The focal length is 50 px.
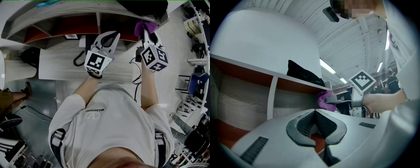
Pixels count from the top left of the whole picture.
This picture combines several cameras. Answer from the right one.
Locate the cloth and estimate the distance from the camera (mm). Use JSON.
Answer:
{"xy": [323, 98], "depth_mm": 220}

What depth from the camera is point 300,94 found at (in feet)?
0.914

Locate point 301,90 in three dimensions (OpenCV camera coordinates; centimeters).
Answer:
(-6.1, 3.1, 22.9)

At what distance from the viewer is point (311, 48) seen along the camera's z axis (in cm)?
54.7

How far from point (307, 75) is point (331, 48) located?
187.2 cm

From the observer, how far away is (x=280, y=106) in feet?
0.617

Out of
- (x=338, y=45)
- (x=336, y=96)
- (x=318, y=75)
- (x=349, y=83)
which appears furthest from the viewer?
(x=349, y=83)

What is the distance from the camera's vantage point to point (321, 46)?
4.788 feet

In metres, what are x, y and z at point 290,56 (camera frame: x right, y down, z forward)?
(-0.172, -0.194, 0.305)

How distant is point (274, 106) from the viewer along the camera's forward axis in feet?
0.559

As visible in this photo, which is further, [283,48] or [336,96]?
[283,48]

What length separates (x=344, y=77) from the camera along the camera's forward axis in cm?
344.0

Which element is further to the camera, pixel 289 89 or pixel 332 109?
pixel 289 89

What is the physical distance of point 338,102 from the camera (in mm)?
160

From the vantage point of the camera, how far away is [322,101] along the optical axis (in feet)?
0.691

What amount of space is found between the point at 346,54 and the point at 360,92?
236.3 cm

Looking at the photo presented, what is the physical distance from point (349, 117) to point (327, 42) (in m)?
1.919

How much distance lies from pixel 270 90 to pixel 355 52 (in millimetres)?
2652
